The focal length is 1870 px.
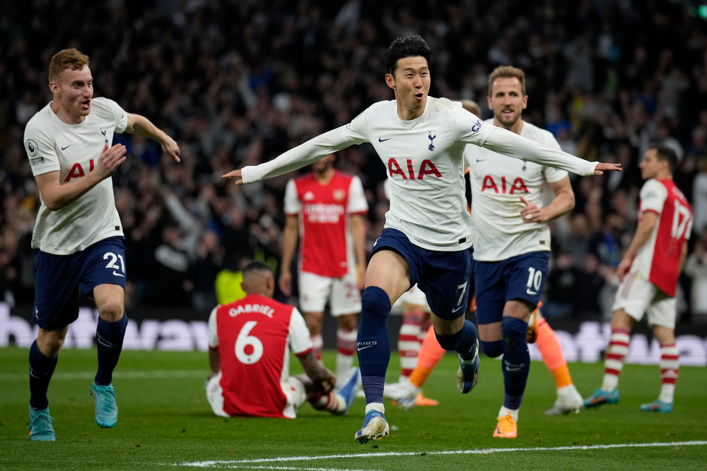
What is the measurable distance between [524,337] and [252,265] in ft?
10.6

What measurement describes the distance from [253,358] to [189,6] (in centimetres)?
3560

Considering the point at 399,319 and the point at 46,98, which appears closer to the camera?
the point at 399,319

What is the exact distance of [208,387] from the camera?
16.4 m

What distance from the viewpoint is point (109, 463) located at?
10945mm

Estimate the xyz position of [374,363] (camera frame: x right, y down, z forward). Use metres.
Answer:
(0.13, 0.79, 11.55)

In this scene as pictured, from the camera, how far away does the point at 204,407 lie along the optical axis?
18187 mm

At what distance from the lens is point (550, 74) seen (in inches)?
1526

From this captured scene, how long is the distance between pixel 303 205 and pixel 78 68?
8.42 meters

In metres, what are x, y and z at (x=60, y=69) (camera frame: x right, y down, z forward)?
(-2.07, -1.17, 13.23)

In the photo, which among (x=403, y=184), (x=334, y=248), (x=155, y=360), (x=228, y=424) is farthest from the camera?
(x=155, y=360)

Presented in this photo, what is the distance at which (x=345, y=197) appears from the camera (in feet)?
70.0

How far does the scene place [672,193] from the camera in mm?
19344

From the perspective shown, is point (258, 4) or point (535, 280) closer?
point (535, 280)

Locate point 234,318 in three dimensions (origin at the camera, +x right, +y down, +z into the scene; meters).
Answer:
(-1.02, 0.71, 15.98)

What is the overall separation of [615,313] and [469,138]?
8299 millimetres

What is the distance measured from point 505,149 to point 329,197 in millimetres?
9672

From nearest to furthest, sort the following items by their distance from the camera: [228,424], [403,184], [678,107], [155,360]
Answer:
1. [403,184]
2. [228,424]
3. [155,360]
4. [678,107]

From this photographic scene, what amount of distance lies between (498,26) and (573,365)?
15106 millimetres

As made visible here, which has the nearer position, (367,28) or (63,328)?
(63,328)

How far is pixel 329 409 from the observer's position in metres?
16.6

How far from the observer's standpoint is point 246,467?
10672mm

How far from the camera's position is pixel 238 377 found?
15.8 meters
